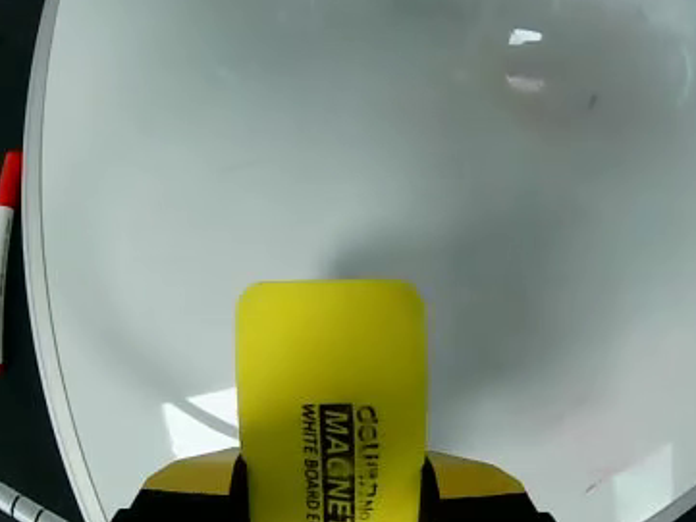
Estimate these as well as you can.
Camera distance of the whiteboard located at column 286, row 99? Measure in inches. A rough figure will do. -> 8 in
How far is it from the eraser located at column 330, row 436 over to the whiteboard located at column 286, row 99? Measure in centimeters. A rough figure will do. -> 17 cm
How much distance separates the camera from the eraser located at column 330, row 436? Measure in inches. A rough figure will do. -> 4 in
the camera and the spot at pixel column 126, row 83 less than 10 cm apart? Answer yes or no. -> no
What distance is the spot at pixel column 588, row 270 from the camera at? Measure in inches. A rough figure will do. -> 7 in
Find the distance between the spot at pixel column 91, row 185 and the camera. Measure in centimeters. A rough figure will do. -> 19 cm
